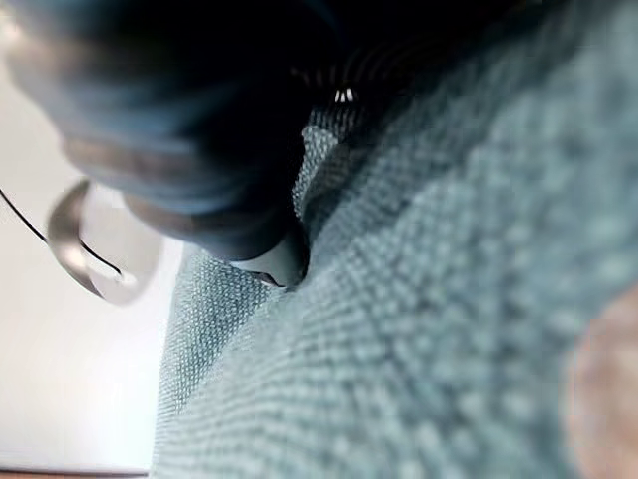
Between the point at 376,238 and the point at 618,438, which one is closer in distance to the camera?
the point at 618,438

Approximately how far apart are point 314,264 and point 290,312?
1.5 centimetres

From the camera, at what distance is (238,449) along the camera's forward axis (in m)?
0.077

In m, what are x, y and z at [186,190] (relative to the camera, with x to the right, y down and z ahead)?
(-0.024, -0.013, 0.063)

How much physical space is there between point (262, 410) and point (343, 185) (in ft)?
0.195

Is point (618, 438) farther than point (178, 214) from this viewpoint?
No

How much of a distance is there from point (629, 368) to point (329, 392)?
43 millimetres

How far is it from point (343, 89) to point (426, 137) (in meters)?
0.028

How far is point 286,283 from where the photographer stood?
0.323 ft

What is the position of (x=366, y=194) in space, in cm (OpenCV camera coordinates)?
(1.5, -1.4, 7.3)

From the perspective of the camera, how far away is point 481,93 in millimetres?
52

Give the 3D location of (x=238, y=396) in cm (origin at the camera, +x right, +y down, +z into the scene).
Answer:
(-1.8, 3.9, 8.7)

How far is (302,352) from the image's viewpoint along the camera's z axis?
0.072m

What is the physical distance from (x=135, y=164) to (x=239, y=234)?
26 mm

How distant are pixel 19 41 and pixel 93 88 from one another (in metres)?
0.010

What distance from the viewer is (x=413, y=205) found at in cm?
6.0

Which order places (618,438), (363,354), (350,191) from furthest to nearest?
(350,191) → (363,354) → (618,438)

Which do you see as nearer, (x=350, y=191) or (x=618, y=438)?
(x=618, y=438)

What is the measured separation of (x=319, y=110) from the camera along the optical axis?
0.091 m

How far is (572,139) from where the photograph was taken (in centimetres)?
4.0

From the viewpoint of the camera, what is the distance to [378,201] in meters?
0.069

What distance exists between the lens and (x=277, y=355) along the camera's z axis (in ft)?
0.263

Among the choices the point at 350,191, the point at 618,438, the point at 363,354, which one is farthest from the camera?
the point at 350,191
